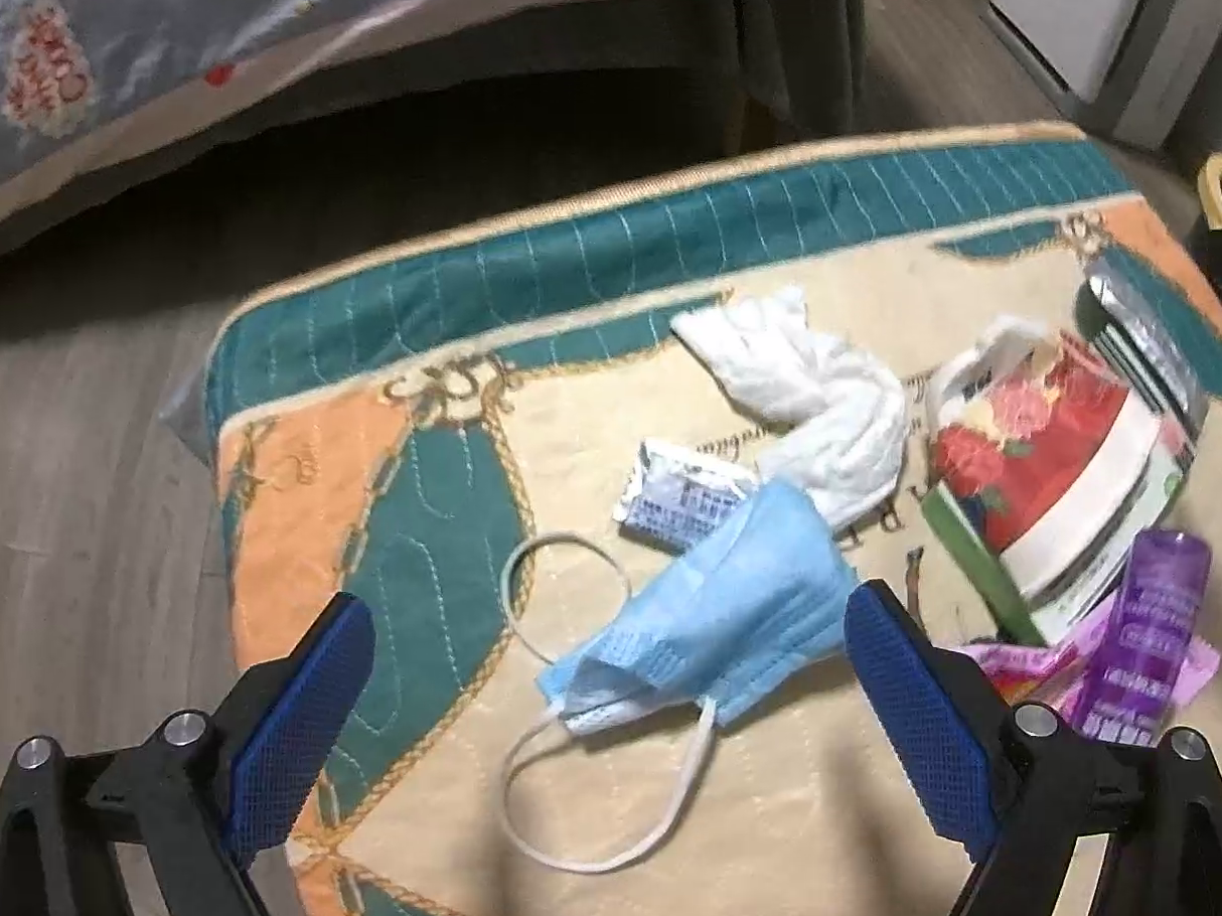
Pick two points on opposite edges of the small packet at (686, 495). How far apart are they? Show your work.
Actual size ≈ 3.5 cm
Opposite edges: (665, 550), (703, 452)
Size in the image = √((703 − 665)² + (550 − 452)²) = 105 px
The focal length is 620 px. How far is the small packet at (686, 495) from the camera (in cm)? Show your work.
Distance from the camera = focal length × actual size / size in the image = 620 × 3.5 / 105 = 20.7 cm
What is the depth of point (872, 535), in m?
0.193
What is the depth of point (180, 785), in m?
0.052
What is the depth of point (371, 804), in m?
0.154
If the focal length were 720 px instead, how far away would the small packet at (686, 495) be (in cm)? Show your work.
Distance from the camera = focal length × actual size / size in the image = 720 × 3.5 / 105 = 24.0 cm
